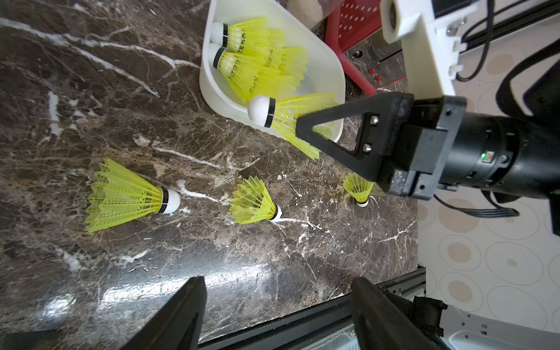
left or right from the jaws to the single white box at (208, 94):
Left.
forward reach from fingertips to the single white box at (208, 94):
19.1 cm.
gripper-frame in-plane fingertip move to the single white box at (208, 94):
8.3 cm left; 6.2 cm up.
